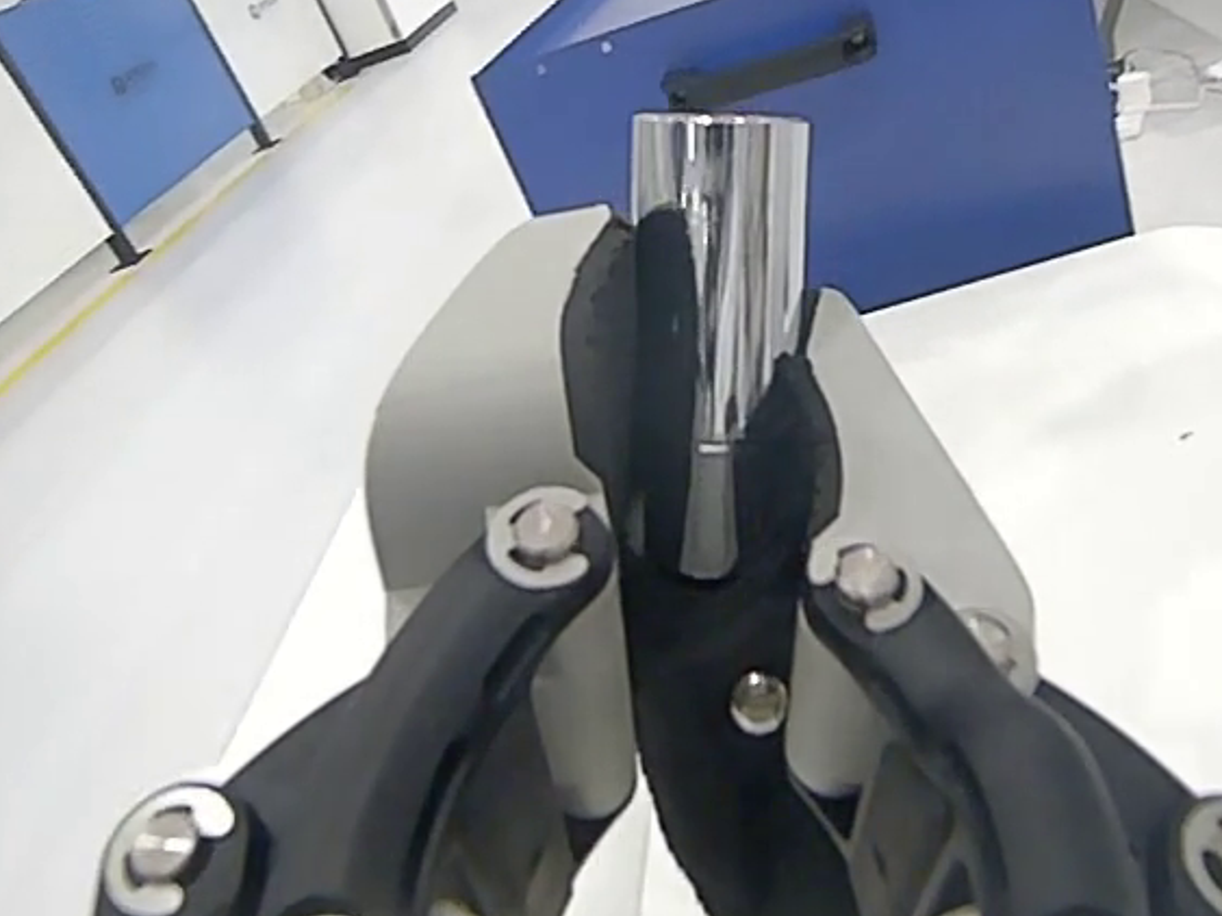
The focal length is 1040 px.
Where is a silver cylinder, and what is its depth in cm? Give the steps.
Location: (719, 189)
Endpoints: (720, 116), (720, 574)
Size in the image = 574 - 116 = 458 px
Real size ≈ 5.1 cm
Distance from the camera = focal length * real size / size in the image = 1040 * 5.1 / 458 = 11.6 cm
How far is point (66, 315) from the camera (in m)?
3.929
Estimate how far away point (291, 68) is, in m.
5.918
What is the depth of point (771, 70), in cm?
66.0
